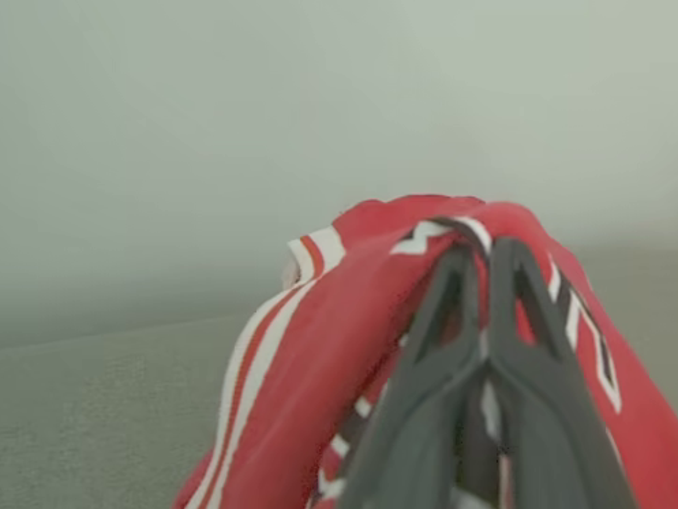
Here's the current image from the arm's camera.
depth from camera for the surface at (223, 229)
63.0 centimeters
Which is farther away in this picture, the surface at (154, 199) or the surface at (168, 464)?
The surface at (154, 199)
Distance of the surface at (363, 154) from the lens?
63.0 centimeters
Estimate how far from the lens the surface at (10, 213) is.
55.3 centimeters
Give me the depth of the surface at (529, 124).
67.8 centimeters
how far away is the surface at (184, 431) from the camera in this shot
47.4 centimeters
For the log: distance between the surface at (10, 213) and the surface at (529, 124)?
47.5 centimeters
